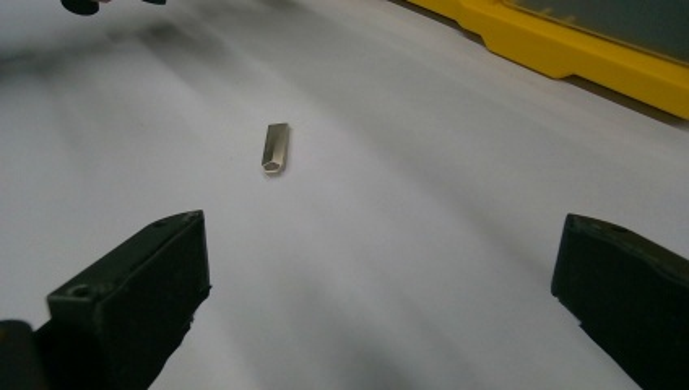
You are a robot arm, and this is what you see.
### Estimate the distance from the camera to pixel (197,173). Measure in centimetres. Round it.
about 20 cm

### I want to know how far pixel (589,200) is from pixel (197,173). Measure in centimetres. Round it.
about 20 cm

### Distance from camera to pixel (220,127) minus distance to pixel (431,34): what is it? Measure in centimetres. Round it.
about -4 cm

